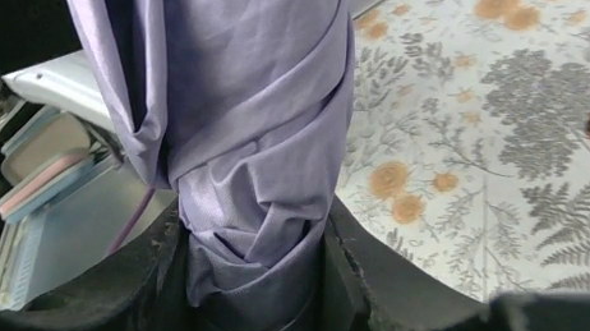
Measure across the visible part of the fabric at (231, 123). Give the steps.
True size ~ 4.2 cm
Edge pixels: (117, 133), (351, 113)
Size in the image = sqrt((351 - 117)**2 + (133 - 113)**2) = 235 px
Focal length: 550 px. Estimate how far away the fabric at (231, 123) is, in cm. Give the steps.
Depth = focal length * true size / size in the image = 550 * 4.2 / 235 = 9.8 cm
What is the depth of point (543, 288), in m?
0.37
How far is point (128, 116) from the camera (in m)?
0.09
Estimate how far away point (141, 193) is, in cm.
75.3
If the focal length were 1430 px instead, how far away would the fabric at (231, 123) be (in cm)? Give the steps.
Depth = focal length * true size / size in the image = 1430 * 4.2 / 235 = 25.6 cm
